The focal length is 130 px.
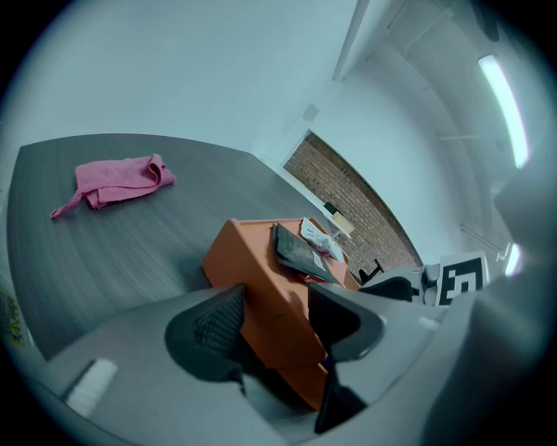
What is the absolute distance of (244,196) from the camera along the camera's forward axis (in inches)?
13.71

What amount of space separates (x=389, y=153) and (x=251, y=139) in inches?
69.77

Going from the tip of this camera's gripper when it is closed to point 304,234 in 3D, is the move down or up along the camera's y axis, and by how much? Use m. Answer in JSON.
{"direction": "up", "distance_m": 0.031}

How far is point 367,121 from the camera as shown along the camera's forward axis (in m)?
1.229

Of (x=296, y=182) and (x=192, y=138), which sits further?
(x=296, y=182)

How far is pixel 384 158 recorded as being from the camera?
1.353 metres

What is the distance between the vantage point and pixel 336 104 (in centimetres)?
123.0

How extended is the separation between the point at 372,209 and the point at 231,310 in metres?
2.249

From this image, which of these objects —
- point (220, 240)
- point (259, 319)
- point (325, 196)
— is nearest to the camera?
point (259, 319)

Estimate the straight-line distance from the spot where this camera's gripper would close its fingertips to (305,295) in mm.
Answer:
26

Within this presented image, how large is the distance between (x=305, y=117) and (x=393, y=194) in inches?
62.37

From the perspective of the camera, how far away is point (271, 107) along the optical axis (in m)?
0.707

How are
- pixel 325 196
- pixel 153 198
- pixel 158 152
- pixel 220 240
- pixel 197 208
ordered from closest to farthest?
pixel 220 240, pixel 153 198, pixel 197 208, pixel 158 152, pixel 325 196

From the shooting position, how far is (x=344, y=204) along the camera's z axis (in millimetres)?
1807

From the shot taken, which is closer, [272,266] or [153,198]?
[272,266]

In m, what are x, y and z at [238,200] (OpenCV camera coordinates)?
(-0.088, -0.049, 0.313)

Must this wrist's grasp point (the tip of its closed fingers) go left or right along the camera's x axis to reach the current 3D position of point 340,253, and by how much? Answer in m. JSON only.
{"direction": "right", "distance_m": 0.108}

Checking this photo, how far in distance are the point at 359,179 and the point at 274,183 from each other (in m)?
1.548

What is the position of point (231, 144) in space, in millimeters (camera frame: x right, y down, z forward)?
(-249, -443, 684)

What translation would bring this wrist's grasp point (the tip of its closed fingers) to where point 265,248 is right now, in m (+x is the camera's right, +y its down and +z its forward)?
(-0.017, -0.026, 0.018)

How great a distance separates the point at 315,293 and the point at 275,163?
5.034ft

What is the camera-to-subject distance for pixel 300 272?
4.47 inches

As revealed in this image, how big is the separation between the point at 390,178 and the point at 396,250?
137.2cm

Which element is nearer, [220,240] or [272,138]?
[220,240]

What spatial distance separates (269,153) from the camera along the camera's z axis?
1376mm

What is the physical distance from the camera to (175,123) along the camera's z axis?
0.307 m

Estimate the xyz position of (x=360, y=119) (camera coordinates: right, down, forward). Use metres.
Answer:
(1.070, -1.264, 1.242)
